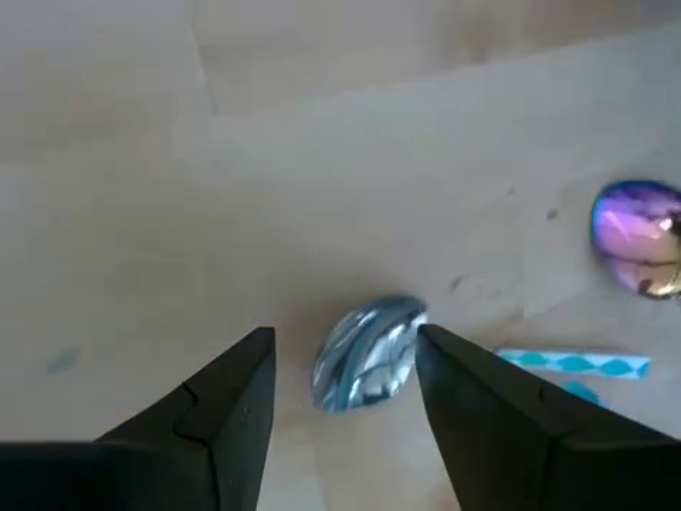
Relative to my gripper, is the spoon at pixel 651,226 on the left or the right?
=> right
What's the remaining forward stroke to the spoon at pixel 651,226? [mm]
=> 70 millimeters
